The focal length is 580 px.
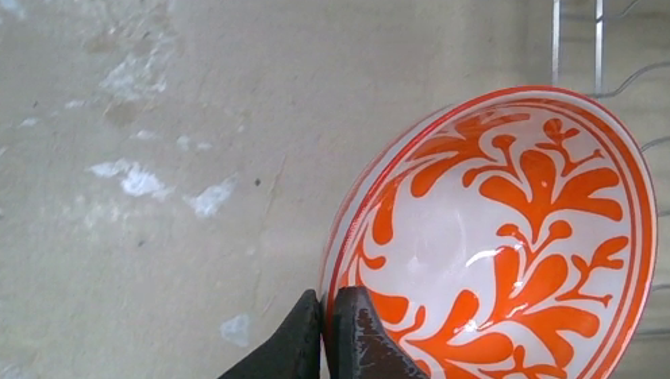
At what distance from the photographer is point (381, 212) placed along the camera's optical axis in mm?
183

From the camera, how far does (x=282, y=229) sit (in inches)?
12.20

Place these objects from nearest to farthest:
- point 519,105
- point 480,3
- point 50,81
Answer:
point 519,105 → point 50,81 → point 480,3

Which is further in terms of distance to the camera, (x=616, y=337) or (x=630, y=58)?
(x=630, y=58)

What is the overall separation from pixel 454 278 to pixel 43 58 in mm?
233

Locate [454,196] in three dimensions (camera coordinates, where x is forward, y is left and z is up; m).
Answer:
(0.189, -0.040, -0.002)

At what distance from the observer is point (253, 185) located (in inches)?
12.16

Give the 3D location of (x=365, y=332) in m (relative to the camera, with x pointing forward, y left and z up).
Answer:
(0.111, -0.006, -0.027)

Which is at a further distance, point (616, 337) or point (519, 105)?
point (616, 337)

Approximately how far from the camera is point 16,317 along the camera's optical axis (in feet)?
0.972

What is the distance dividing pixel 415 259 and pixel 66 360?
203mm

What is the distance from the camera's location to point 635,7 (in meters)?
0.332

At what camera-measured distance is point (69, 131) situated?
30.0cm

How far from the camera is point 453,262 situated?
0.195 m

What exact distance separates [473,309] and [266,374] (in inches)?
4.80

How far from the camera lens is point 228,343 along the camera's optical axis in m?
0.307

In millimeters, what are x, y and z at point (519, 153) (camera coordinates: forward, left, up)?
(181, -59, 12)

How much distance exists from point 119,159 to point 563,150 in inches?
8.64

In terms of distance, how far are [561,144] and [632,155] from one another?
2.1 cm

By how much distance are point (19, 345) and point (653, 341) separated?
1.145 ft

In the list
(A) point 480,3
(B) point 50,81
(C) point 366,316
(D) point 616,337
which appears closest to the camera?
(C) point 366,316

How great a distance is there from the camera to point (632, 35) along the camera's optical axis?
1.090 feet

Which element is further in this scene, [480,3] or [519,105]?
[480,3]
